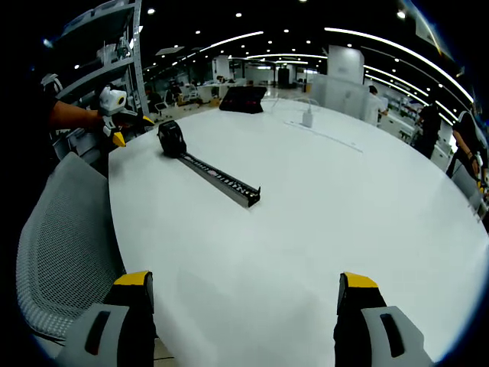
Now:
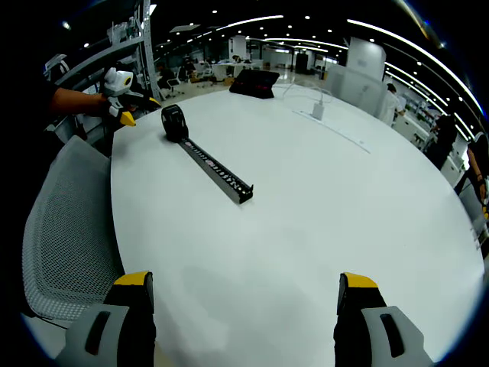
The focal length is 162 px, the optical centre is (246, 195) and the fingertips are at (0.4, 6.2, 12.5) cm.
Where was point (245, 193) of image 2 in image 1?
[253, 196]
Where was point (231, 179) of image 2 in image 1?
[236, 185]
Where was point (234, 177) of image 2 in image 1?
[239, 182]
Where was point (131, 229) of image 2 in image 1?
[133, 238]
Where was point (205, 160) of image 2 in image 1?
[207, 170]
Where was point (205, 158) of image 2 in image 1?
[207, 169]
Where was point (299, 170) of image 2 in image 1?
[299, 172]
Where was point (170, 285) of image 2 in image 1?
[171, 289]
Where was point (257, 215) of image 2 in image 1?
[267, 216]
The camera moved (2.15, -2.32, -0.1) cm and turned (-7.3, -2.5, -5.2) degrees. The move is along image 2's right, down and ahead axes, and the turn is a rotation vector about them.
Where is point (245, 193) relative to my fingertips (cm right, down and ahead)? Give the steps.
In image 1: (253, 196)
Lens distortion: small
With the camera's turn undone = (253, 196) rotated by (7.3, 2.5, 5.2) degrees = (261, 176)
Parallax in y = 176 - 193 = -17 px
Pixels from centre = 176 - 195 = -19 px
Depth = (focal length · move down - pixels from centre · move ahead) / parallax = (162 · (-2.32) - (-19) · (-0.1)) / (-17) = (-375.84 - 1.9) / (-17) = -377.74 / (-17) = 22.2 cm
Right of the camera = (x - centre x) · depth / focal length = (245 - 246) · 22.2 / 162 = -0.1 cm
Down from the camera = (y - centre y) · depth / focal length = (193 - 195) · 22.2 / 162 = -0.3 cm
Offset = (right, down, depth) - fingertips = (-0.1, -0.3, 22.2) - (0.4, 6.2, 12.5) = (-0.5, -6.5, 9.7) cm
If I closed now, would that point be between the fingertips? no
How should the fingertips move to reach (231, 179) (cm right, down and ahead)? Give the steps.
In image 1: (236, 185)
Lens distortion: small
With the camera's turn undone = (236, 185) rotated by (7.3, 2.5, 5.2) degrees = (245, 163)
Parallax in y = 163 - 179 = -16 px
Pixels from centre = 163 - 195 = -32 px
Depth = (focal length · move down - pixels from centre · move ahead) / parallax = (162 · (-2.32) - (-32) · (-0.1)) / (-16) = (-375.84 - 3.2) / (-16) = -379.04 / (-16) = 23.7 cm
Right of the camera = (x - centre x) · depth / focal length = (231 - 246) · 23.7 / 162 = -2.2 cm
Down from the camera = (y - centre y) · depth / focal length = (179 - 195) · 23.7 / 162 = -2.3 cm
Offset = (right, down, depth) - fingertips = (-2.2, -2.3, 23.7) - (0.4, 6.2, 12.5) = (-2.6, -8.5, 11.2) cm
If I closed now, would that point be between the fingertips? no
